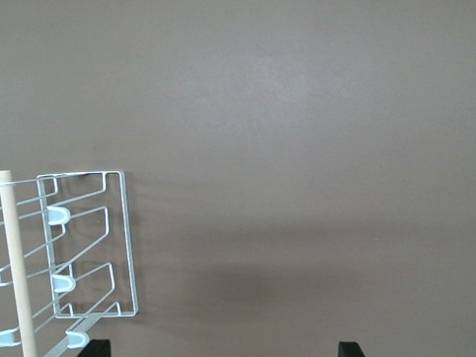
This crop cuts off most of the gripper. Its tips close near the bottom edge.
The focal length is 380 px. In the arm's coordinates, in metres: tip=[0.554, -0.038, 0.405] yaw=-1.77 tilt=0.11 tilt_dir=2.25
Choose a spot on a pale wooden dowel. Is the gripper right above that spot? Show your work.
Pale wooden dowel: at (7, 195)
Where the gripper would land: (264, 196)
Offset right in the picture ≈ -0.271 m
Offset up in the picture ≈ 0.032 m
Picture right, in the arm's axes = (cos(yaw), sin(yaw)) = (cos(-1.77), sin(-1.77)) = (-0.198, -0.980)
Picture up, in the arm's axes = (-sin(yaw), cos(yaw)) = (0.980, -0.198)
Move = offset right × picture right + offset up × picture up = -0.271 × (-0.198, -0.980) + 0.032 × (0.980, -0.198) = (0.085, 0.259) m
Goal = tip + move = (0.554, -0.038) + (0.085, 0.259) = (0.639, 0.221) m
Length of the move = √(0.085² + 0.259²) = 0.273 m
Lined up (within 0.02 m)? 0.273 ≥ 0.02, so no
